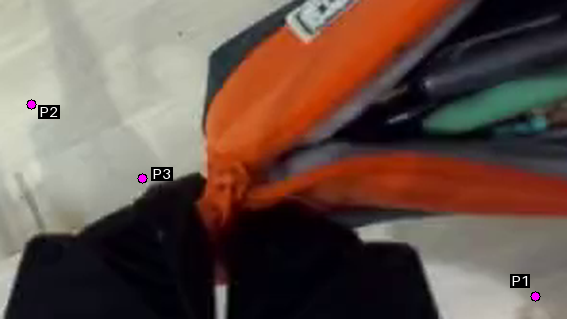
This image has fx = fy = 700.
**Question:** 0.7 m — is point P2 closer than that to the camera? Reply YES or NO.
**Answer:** YES

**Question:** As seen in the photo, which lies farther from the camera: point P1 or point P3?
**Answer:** point P3

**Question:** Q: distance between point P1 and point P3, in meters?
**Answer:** 0.194 m

